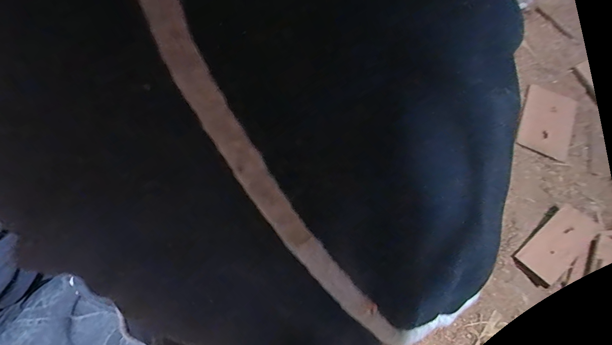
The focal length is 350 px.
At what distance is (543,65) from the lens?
0.60 metres

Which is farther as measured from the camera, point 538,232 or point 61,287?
point 538,232

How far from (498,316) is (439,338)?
0.08 m

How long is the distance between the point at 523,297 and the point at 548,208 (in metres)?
0.14

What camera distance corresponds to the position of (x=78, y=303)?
0.33 metres

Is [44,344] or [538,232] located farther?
[538,232]

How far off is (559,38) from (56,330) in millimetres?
813

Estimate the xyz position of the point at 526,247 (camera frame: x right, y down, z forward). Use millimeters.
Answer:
(299, 102, 474)

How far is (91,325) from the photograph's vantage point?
321 mm

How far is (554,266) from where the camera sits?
0.46m

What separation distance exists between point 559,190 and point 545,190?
19 mm

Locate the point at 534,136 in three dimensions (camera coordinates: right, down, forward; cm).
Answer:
(36.2, -5.8, 55.2)

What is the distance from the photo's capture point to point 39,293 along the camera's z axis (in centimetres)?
32.5

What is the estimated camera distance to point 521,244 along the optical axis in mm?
481

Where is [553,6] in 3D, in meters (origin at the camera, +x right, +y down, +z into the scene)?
(0.447, -0.300, 0.631)

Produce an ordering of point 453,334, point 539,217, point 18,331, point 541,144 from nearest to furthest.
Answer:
point 18,331 < point 453,334 < point 539,217 < point 541,144

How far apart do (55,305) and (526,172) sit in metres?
0.62

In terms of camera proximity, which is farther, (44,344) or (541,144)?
(541,144)

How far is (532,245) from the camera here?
47.4cm

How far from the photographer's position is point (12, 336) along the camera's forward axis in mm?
301

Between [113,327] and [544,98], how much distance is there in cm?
67.3

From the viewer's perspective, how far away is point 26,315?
31.2cm

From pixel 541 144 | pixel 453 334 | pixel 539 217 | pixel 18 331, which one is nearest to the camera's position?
pixel 18 331
